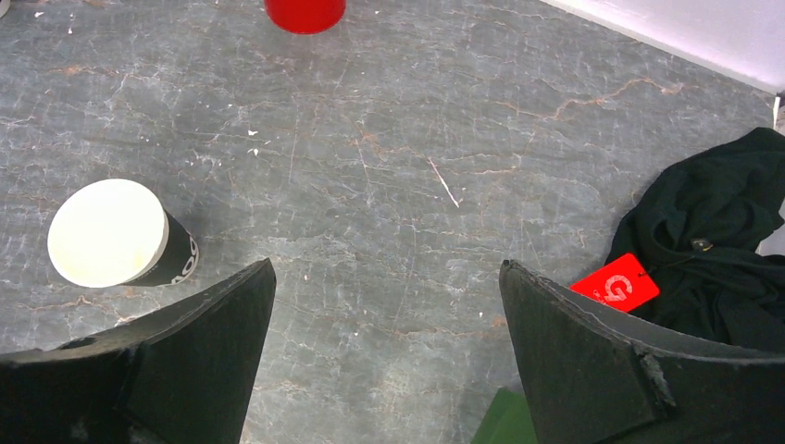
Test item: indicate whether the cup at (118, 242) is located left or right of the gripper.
left
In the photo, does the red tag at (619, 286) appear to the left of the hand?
no
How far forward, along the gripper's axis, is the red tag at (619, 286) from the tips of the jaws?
13 centimeters
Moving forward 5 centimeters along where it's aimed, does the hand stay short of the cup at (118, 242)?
yes
